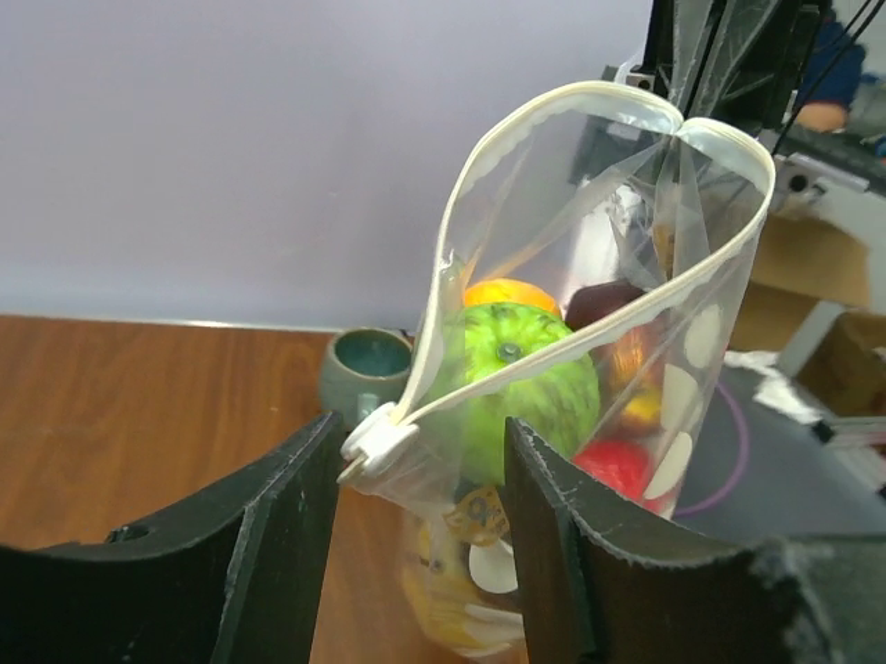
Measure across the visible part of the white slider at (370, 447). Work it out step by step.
True span ≈ 2.0 cm
Opposite edges: (339, 481), (394, 423)
Apparent span = √((394 - 339)² + (481 - 423)²) = 80 px
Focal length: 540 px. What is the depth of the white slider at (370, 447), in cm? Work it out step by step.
Distance = focal length · true span / apparent span = 540 · 2.0 / 80 = 13.5 cm
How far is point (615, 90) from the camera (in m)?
0.201
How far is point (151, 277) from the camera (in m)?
0.691
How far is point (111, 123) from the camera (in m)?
0.580
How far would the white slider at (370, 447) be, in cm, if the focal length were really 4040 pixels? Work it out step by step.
Distance = focal length · true span / apparent span = 4040 · 2.0 / 80 = 101.0 cm
